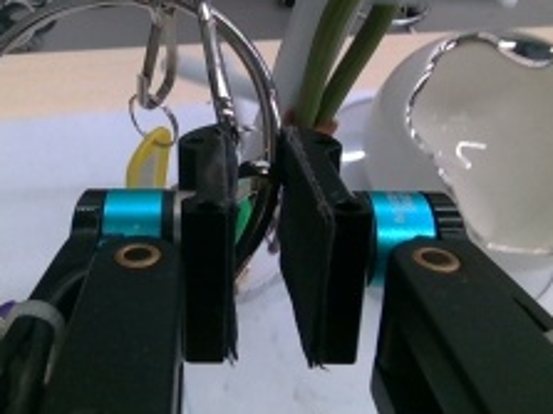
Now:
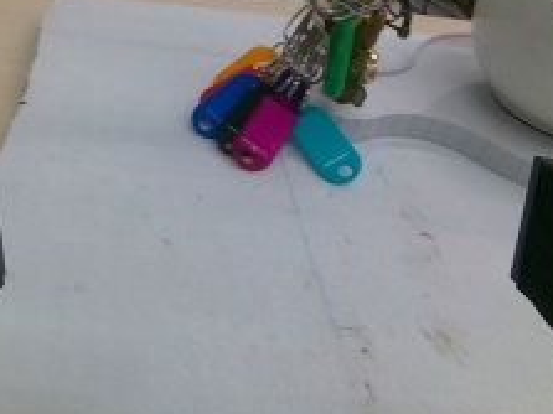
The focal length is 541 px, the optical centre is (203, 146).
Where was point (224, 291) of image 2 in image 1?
out of view
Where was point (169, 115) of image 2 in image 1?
hidden
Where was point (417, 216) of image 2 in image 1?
[310, 395]
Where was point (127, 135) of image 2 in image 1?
hidden
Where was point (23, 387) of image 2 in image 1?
out of view
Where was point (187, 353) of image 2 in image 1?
out of view
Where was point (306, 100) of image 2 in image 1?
hidden
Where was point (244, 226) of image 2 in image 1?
out of view
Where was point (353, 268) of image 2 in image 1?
out of view
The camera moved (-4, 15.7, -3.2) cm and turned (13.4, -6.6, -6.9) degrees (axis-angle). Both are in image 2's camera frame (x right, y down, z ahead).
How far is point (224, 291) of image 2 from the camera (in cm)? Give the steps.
Match in image 1: out of view, so can't triangulate
Depth ≈ 20.8 cm
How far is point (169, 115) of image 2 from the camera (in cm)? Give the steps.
Match in image 1: hidden, so can't triangulate
Depth ≈ 28.9 cm
